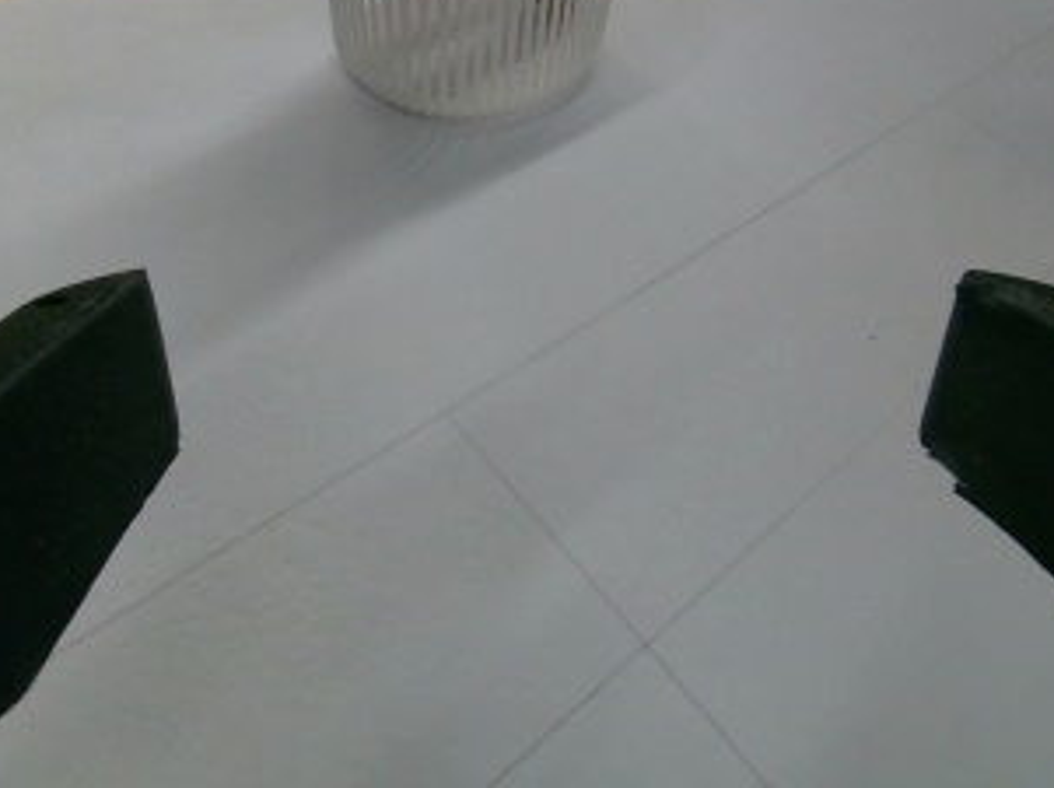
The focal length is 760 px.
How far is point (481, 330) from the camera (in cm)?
26.9
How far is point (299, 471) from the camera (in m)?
0.232
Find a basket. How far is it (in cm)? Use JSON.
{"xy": [474, 26], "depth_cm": 28.9}
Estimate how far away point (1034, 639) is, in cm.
22.3
